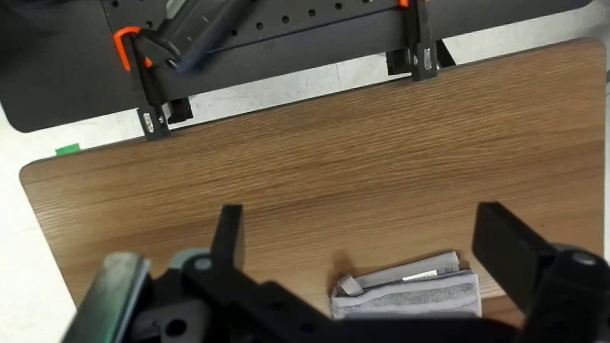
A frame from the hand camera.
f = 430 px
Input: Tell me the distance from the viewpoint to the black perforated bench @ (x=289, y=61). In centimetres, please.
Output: 44.0 cm
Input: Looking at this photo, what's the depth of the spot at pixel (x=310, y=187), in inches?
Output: 19.1 in
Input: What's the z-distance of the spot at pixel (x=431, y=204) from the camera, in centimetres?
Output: 49.5 cm
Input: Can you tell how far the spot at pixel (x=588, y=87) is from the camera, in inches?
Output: 17.9 in
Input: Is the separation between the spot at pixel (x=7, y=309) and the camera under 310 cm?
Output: yes
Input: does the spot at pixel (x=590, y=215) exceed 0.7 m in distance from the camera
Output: no
